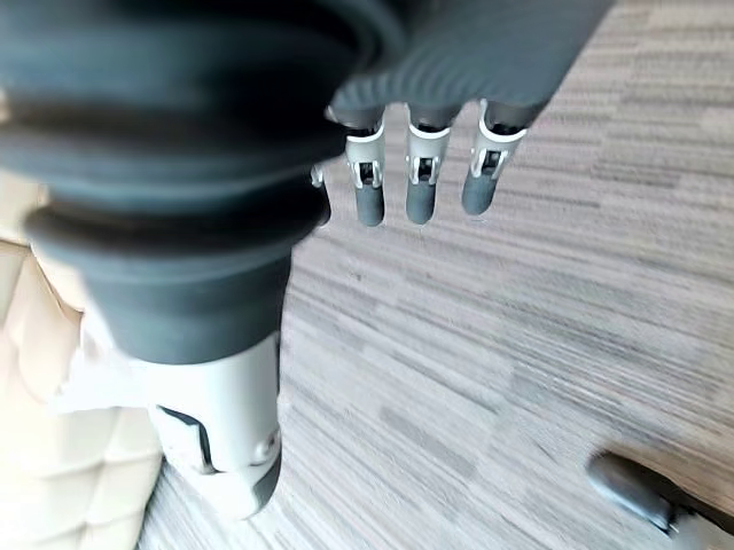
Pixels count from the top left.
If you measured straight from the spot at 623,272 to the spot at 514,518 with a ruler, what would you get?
414 mm
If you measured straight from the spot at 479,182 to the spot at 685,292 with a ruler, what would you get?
507 mm
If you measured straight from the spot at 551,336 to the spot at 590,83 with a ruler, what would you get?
404 mm
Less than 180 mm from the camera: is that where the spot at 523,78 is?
yes
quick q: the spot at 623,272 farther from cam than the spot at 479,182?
yes
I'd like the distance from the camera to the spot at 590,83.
571 mm
